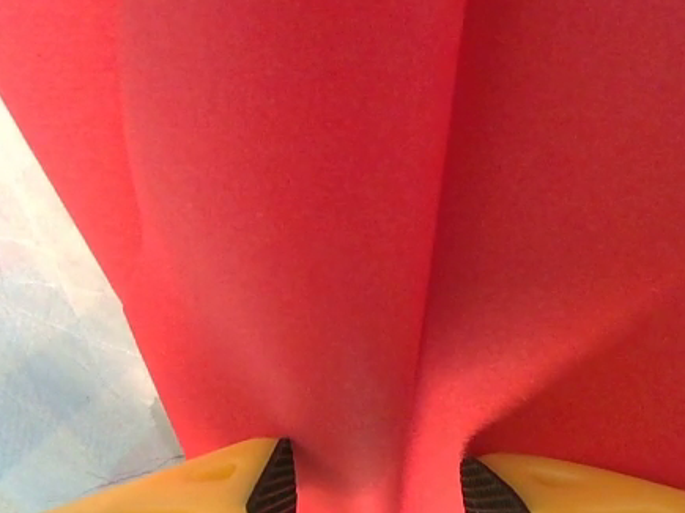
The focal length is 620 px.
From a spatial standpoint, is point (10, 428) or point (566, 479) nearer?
point (566, 479)

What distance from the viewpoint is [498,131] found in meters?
0.060

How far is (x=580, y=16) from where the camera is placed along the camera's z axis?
52 mm

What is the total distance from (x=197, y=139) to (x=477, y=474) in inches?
2.26

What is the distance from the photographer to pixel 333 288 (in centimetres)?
7.6

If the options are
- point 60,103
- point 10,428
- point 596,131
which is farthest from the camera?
point 10,428

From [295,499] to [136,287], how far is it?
0.040 metres

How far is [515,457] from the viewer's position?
8.1cm

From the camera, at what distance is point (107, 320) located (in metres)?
0.112

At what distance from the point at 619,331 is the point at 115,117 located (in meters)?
0.065

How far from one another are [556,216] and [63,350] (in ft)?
0.333

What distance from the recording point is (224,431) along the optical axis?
103mm

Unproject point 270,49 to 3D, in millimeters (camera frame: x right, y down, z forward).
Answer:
(-7, -21, 62)

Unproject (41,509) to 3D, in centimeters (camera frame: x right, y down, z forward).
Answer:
(-8.3, 7.0, 17.7)

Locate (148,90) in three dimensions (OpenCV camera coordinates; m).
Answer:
(-0.022, -0.019, 0.072)

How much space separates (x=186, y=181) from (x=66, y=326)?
0.192 ft

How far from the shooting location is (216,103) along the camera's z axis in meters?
0.068

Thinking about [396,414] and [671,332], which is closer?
[671,332]

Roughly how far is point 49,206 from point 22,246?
1.4 cm

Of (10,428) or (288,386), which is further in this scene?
(10,428)

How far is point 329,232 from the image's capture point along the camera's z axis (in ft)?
0.236

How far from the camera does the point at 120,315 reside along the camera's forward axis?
11.0 cm

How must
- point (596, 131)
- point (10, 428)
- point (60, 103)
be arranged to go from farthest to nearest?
point (10, 428) → point (60, 103) → point (596, 131)
